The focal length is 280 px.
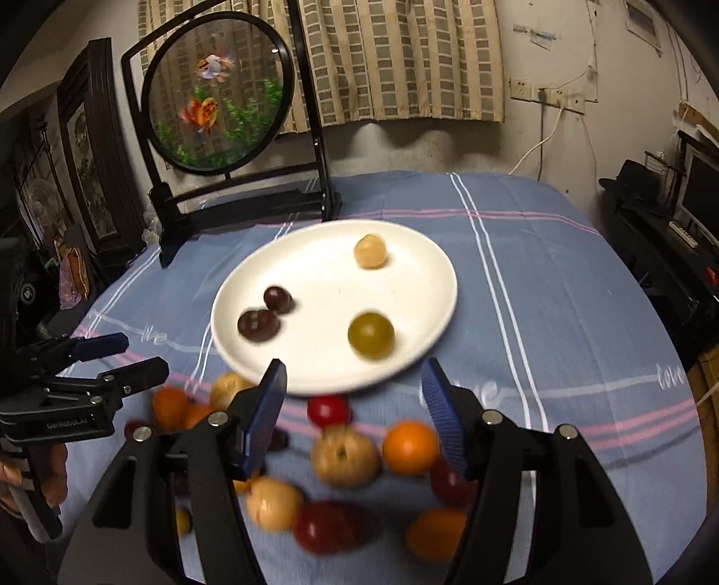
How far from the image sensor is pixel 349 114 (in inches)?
32.72

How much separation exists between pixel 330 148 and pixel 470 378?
3.332ft

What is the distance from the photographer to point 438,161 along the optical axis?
0.93 m

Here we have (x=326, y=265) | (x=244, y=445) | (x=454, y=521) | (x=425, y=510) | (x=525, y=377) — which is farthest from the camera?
(x=326, y=265)

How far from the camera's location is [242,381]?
0.20 metres

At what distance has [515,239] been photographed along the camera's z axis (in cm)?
31.6

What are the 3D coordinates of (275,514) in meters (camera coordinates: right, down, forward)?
(-0.050, 0.136, 0.125)

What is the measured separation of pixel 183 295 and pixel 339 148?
86.1 centimetres

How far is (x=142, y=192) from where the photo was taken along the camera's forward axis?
1.19 m

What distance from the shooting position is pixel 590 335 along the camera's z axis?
19.3 cm

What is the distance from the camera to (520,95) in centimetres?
67.1

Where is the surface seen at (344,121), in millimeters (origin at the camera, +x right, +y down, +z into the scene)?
(-37, -589, 816)

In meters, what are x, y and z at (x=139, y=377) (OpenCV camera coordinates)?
(-0.129, 0.050, 0.123)

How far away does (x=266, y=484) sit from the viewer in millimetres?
142

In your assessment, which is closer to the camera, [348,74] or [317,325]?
[317,325]

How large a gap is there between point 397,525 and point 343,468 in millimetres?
56

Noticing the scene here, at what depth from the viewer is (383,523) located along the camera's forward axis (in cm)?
13.2

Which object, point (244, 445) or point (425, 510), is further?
point (425, 510)

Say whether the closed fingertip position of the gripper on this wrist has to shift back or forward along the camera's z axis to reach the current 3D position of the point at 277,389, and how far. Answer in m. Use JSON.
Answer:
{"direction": "back", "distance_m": 0.026}

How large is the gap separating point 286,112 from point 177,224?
326 mm

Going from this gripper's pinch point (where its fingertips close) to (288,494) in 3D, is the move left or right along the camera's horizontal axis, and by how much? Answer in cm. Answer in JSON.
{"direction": "left", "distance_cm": 4.4}

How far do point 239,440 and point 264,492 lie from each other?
0.11m

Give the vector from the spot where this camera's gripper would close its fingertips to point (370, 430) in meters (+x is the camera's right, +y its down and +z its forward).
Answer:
(0.010, 0.065, 0.058)

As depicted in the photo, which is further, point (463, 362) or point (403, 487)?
point (463, 362)

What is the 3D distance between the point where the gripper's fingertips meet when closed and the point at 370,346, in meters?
0.09

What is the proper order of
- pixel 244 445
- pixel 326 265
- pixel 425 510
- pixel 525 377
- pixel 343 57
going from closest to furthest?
pixel 244 445 < pixel 425 510 < pixel 525 377 < pixel 326 265 < pixel 343 57
